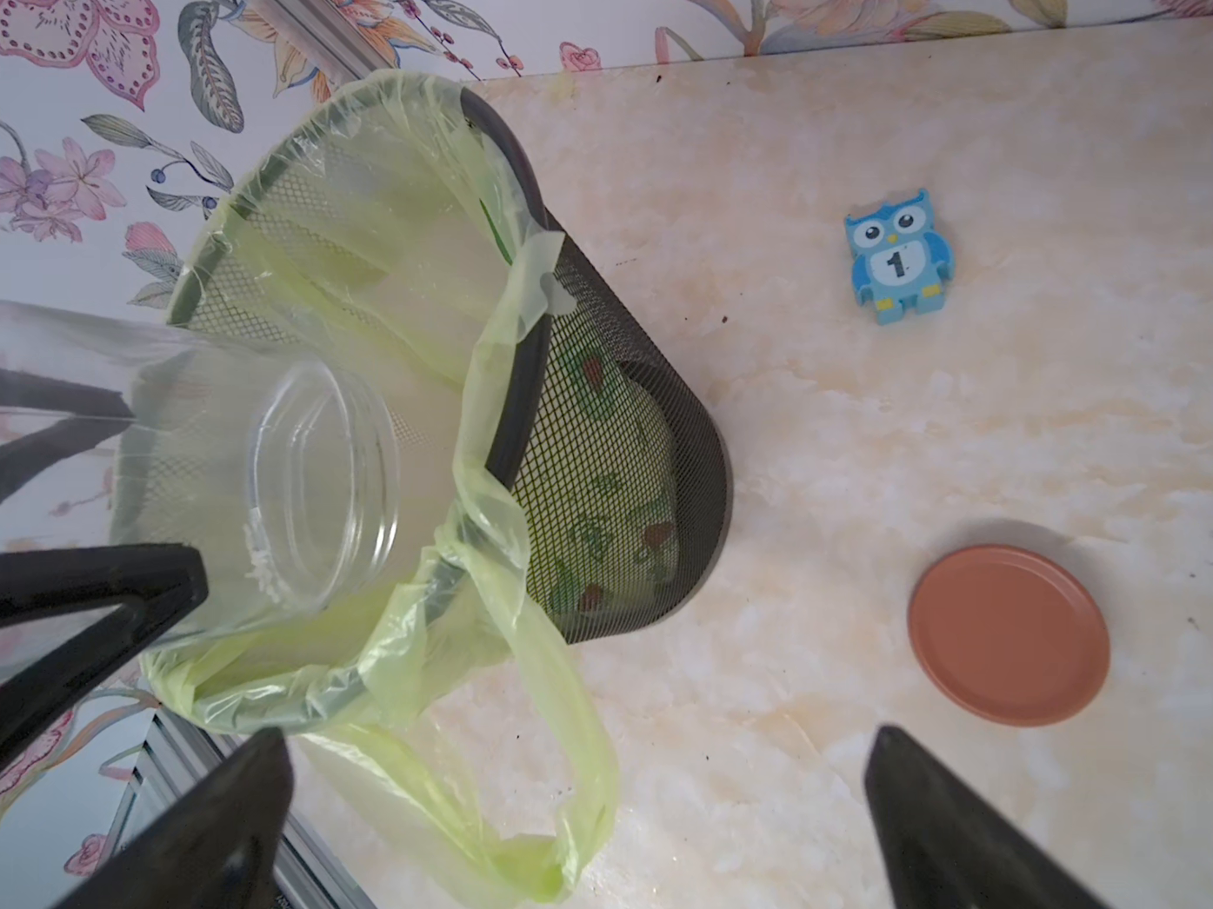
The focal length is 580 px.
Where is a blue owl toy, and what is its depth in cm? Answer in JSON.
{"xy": [905, 262], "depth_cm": 35.3}
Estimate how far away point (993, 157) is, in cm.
35.7
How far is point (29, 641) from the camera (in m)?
0.12
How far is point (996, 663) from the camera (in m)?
0.29
